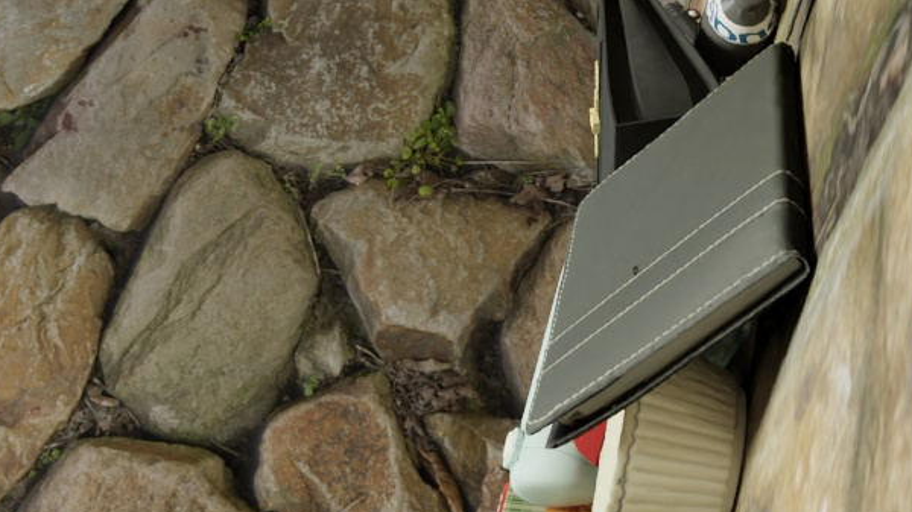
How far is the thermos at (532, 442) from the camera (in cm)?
105.2
